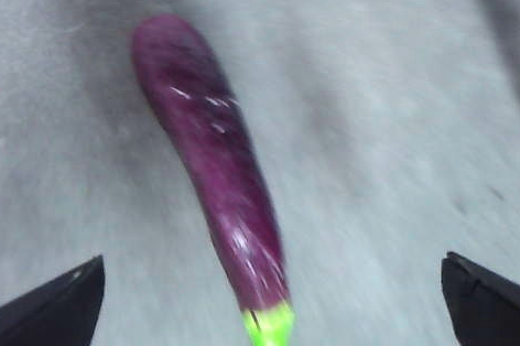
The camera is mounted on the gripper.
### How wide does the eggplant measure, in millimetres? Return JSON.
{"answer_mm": 31}

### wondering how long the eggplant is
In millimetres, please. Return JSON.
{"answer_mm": 158}

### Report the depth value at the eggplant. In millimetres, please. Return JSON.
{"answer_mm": 223}

